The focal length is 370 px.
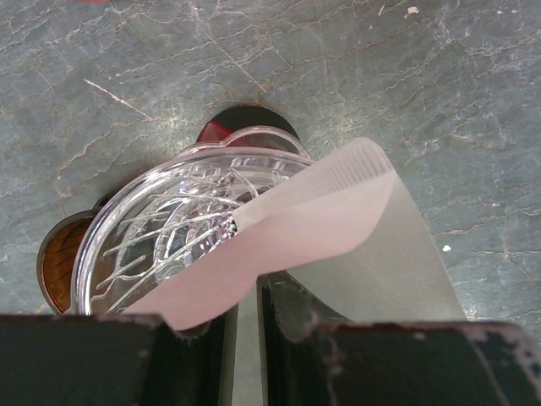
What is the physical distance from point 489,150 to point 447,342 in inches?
13.01

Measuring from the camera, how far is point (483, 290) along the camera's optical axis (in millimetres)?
358

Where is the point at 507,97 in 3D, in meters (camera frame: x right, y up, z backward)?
(0.188, 0.084, -0.298)

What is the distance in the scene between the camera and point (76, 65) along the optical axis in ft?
0.905

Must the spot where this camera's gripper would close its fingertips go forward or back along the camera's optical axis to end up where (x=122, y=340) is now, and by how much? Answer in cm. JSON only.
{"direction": "back", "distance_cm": 11.7}

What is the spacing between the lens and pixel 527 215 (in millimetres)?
333

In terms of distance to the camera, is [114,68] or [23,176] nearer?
[114,68]

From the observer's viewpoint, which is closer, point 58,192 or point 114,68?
point 114,68

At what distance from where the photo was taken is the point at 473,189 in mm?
323

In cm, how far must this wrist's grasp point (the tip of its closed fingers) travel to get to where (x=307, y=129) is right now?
17.5

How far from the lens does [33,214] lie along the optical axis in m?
0.315

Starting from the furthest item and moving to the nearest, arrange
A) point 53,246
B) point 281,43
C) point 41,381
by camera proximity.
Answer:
point 281,43
point 53,246
point 41,381

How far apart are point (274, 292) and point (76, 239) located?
21.9 cm

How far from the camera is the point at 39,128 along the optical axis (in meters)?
0.291

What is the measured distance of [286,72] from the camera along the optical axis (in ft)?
0.934

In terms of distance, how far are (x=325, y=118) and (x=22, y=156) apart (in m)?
0.257

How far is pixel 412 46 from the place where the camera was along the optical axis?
28.3cm

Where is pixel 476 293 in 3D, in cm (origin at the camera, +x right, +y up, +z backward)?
(19.7, -8.8, -35.9)

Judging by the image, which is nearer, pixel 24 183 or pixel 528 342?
pixel 528 342

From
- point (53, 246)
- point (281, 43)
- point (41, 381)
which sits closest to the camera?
point (41, 381)

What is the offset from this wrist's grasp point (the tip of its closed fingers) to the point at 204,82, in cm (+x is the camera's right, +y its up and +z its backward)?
(-4.3, 11.4, -13.6)

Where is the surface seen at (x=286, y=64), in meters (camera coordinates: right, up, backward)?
(0.012, 0.107, -0.283)

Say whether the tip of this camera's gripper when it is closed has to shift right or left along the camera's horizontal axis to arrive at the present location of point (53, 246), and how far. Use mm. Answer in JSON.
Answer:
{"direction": "left", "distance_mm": 139}

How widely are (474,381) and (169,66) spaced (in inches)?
11.51

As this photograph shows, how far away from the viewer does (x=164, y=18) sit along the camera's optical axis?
268 mm

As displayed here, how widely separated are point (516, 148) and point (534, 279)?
5.26 inches
